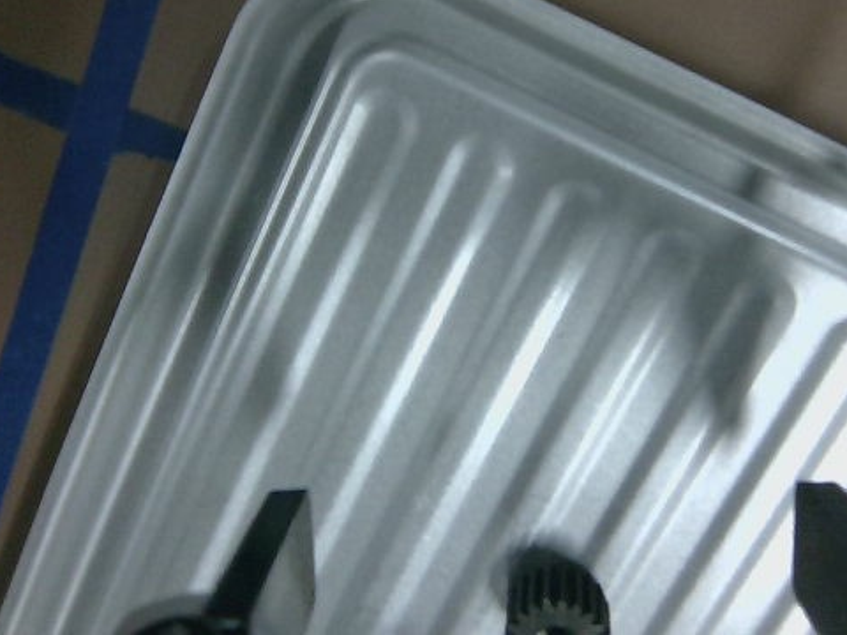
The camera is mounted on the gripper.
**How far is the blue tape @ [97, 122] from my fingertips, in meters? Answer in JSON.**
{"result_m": 0.117}

